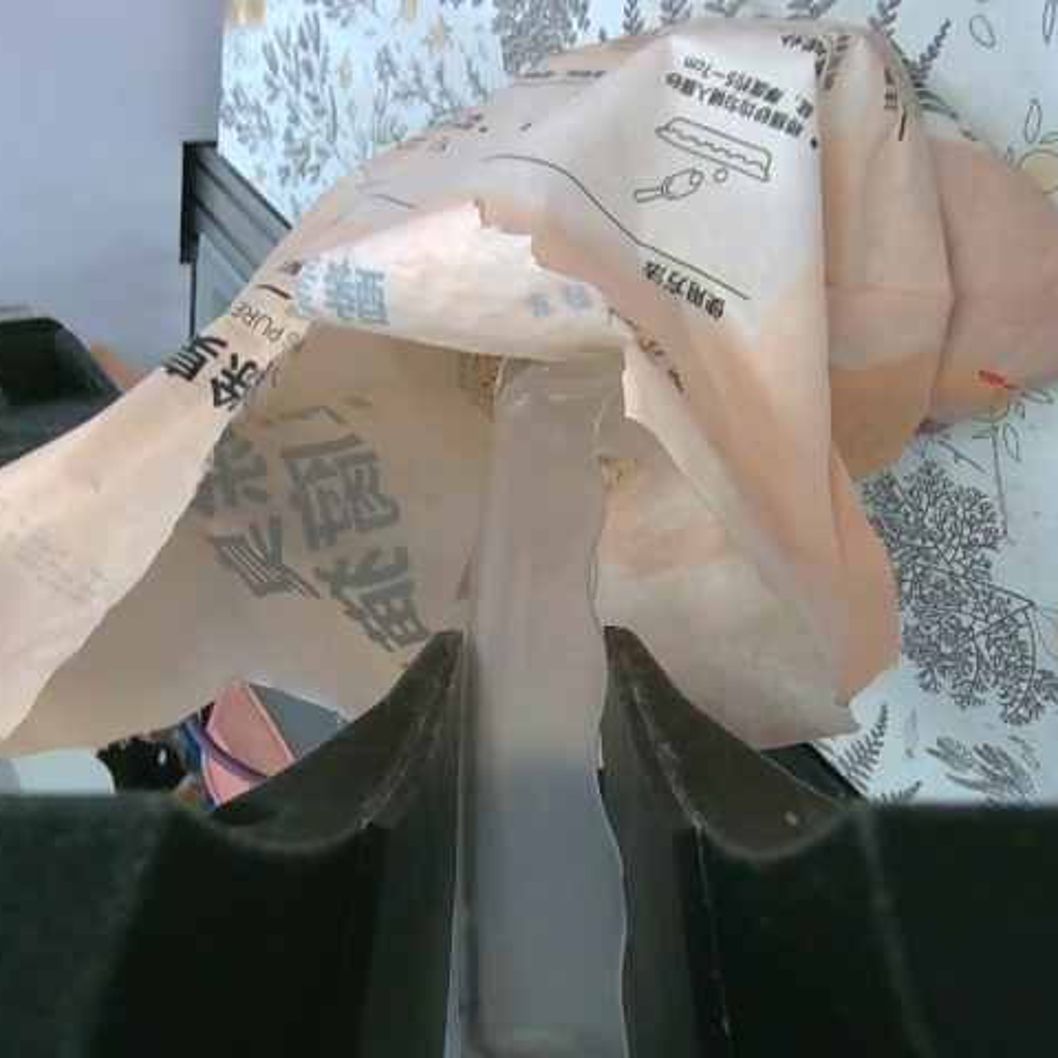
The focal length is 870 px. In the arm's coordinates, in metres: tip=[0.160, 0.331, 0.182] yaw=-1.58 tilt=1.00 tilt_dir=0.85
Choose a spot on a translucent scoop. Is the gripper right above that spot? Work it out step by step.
Translucent scoop: at (545, 486)
Going straight down, the gripper lands at: (983, 497)
Error right in the image: about -0.007 m
Error up in the image: about 0.026 m
Image right, in the arm's axes = (cos(yaw), sin(yaw)) = (cos(-1.58), sin(-1.58)) = (-0.009, -1.000)
Image up, in the arm's axes = (-sin(yaw), cos(yaw)) = (1.000, -0.009)
Move = error right * image right + error up * image up = -0.007 * (-0.009, -1.000) + 0.026 * (1.000, -0.009) = (0.026, 0.007) m
Target = tip + move = (0.160, 0.331) + (0.026, 0.007) = (0.186, 0.338) m
Distance to move = sqrt(0.026^2 + 0.007^2) = 0.027 m
Lined up (within 0.02 m)? 0.027 >= 0.02, so no
